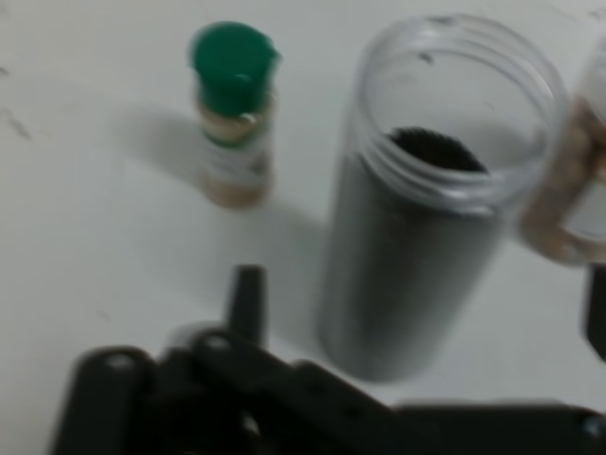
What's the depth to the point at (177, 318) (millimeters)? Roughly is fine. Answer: 362
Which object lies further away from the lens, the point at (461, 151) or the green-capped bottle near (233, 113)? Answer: green-capped bottle near (233, 113)
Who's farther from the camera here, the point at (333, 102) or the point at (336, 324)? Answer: point at (333, 102)
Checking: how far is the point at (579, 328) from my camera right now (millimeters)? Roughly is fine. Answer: 368
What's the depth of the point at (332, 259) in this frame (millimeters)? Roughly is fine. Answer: 287
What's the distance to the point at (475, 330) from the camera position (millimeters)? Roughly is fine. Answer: 366
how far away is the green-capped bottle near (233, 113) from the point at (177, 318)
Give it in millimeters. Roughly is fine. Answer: 107
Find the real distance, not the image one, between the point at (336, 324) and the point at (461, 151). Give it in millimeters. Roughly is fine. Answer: 113
